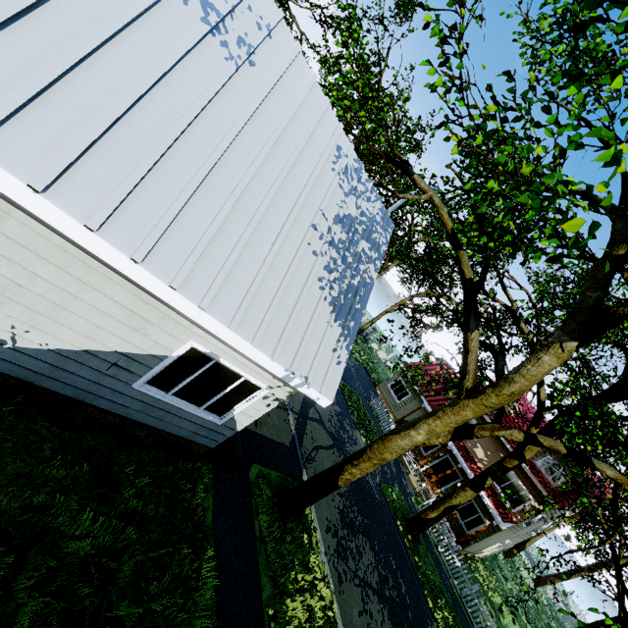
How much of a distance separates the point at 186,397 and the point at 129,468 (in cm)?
143

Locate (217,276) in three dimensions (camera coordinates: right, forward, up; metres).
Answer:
(-1.30, 4.21, 0.51)

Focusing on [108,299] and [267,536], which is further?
[267,536]

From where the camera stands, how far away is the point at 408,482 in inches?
768

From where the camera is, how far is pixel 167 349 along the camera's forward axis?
4.96 m

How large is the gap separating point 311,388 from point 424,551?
1452 centimetres

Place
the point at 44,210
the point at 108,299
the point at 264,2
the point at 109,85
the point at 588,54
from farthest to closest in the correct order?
the point at 588,54 → the point at 264,2 → the point at 108,299 → the point at 109,85 → the point at 44,210

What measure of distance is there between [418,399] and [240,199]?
997 inches

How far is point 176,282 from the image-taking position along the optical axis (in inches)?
149

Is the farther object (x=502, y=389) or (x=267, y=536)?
(x=267, y=536)

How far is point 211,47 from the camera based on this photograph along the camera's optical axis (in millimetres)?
4180

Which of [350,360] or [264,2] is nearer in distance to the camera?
[264,2]

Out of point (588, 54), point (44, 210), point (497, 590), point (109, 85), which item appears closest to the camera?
point (44, 210)

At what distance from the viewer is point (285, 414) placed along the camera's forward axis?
1177 centimetres

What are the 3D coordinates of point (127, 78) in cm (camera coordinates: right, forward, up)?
(-203, 342, 257)

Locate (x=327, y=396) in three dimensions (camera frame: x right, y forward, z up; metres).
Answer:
(0.26, 6.08, -1.61)

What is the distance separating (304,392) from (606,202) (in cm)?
472

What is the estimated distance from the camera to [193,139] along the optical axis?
4000mm

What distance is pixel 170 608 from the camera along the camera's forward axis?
4723 mm

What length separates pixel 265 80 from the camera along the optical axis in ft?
16.0

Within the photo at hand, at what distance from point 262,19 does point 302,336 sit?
5014 mm

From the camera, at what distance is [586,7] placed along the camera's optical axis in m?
2.83

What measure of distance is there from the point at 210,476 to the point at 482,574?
77.4ft
